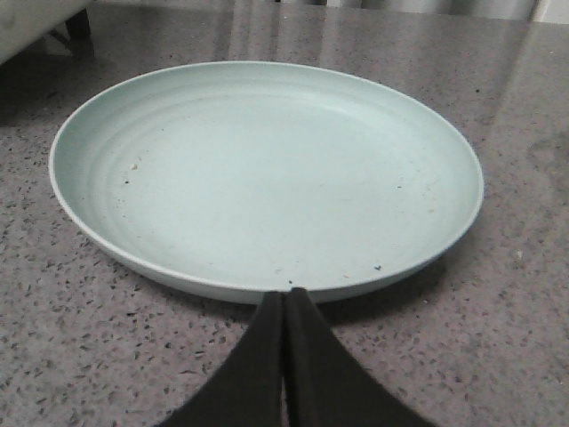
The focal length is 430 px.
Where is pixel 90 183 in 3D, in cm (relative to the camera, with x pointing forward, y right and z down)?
(20.9, -9.4, -1.0)

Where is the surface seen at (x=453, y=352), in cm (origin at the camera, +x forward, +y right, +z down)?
(15.9, 6.0, 5.4)

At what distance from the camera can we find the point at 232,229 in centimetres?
19.9

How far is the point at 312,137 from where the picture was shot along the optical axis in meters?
0.268

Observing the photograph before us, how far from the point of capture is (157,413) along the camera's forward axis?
135 millimetres

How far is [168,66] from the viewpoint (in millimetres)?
351

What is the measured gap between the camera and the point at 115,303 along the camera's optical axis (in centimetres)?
16.5

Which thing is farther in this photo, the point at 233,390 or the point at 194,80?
the point at 194,80

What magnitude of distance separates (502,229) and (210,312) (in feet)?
0.486

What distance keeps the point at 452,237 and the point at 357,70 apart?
0.241m

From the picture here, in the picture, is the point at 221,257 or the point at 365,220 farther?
the point at 365,220

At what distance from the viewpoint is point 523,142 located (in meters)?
0.290

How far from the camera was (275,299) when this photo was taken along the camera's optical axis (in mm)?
106

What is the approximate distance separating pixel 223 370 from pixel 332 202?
0.150 metres

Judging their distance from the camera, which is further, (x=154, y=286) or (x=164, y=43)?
(x=164, y=43)

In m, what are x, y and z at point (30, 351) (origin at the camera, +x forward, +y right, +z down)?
(0.148, -0.087, 0.050)

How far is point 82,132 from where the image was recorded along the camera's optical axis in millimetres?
222

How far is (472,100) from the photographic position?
0.339 meters

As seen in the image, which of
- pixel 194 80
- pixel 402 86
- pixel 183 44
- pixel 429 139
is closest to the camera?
pixel 429 139

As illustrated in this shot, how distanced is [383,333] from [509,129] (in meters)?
0.209

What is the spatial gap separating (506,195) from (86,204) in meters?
0.214

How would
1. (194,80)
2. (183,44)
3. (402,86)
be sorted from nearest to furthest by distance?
(194,80), (402,86), (183,44)

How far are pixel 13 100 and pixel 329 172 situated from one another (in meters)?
0.212
